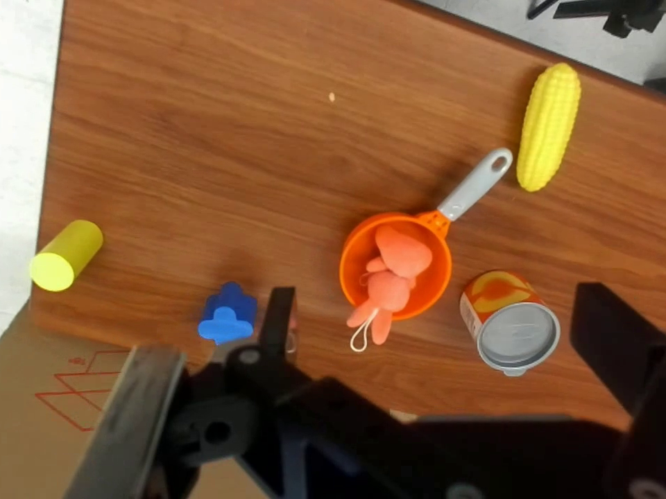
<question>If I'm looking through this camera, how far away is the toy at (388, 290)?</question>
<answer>Approximately 38.3 centimeters</answer>
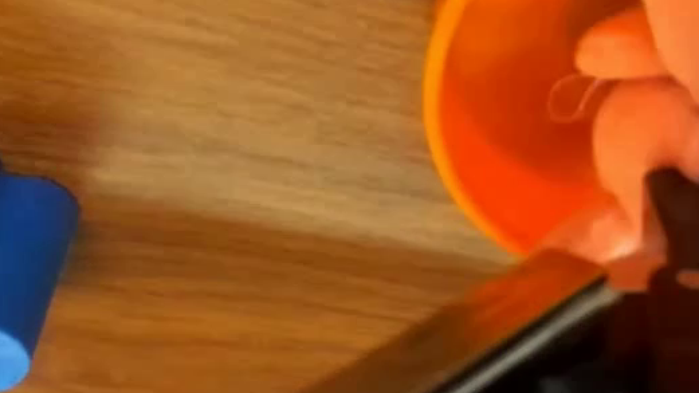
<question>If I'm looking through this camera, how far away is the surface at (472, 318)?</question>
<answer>Approximately 12.0 centimeters</answer>
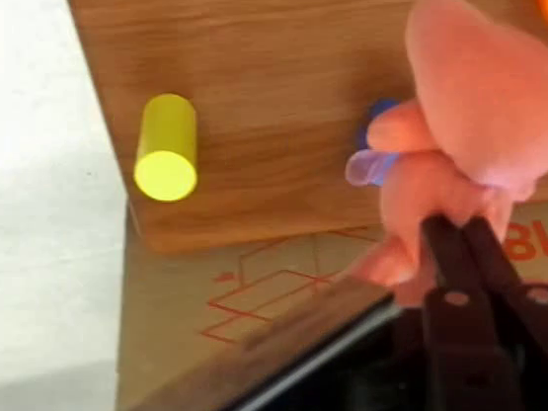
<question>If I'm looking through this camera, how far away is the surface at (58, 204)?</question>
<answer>Approximately 152.8 centimeters</answer>
